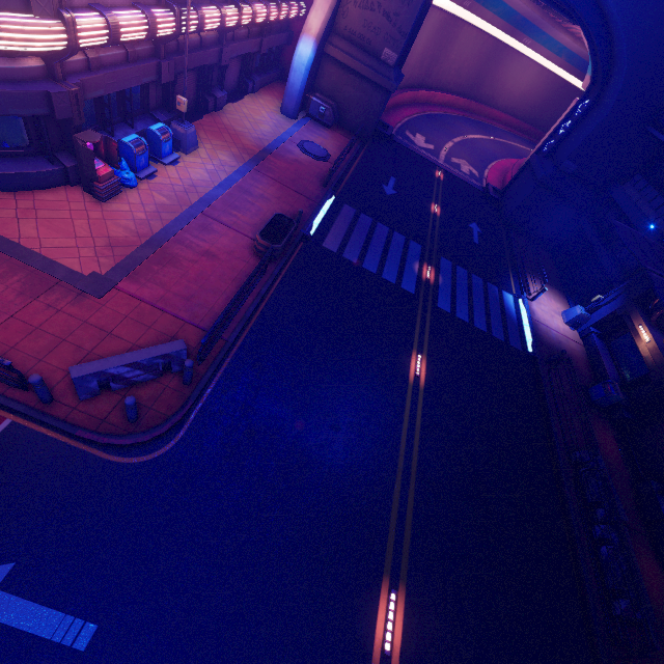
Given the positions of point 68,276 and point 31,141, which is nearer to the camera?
point 68,276

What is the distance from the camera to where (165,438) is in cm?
832

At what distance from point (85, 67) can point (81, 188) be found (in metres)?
3.70

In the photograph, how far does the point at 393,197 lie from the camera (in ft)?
70.4

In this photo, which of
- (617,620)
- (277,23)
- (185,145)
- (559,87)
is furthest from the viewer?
(559,87)

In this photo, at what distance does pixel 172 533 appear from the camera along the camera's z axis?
23.9ft

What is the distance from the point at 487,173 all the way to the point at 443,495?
107ft

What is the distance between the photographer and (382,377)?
12211 mm

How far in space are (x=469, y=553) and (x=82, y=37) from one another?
59.9 ft

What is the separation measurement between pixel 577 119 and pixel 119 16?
1085 inches

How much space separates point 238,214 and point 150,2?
23.9 ft

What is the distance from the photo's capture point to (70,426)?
7.54 metres

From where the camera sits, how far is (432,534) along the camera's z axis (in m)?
9.48

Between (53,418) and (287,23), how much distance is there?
92.4 feet

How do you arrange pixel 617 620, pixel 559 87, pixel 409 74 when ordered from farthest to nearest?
pixel 559 87, pixel 409 74, pixel 617 620

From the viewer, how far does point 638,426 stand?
15.1 m

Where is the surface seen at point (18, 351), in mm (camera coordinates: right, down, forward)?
(-7592, 464, 8031)

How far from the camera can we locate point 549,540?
1087 centimetres

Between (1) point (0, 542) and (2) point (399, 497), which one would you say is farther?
(2) point (399, 497)

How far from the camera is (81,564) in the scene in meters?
6.48

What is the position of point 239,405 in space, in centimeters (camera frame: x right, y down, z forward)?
(-267, 210, 954)

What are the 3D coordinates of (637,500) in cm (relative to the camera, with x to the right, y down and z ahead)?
(1218, 672, 1323)

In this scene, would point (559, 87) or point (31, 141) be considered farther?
point (559, 87)
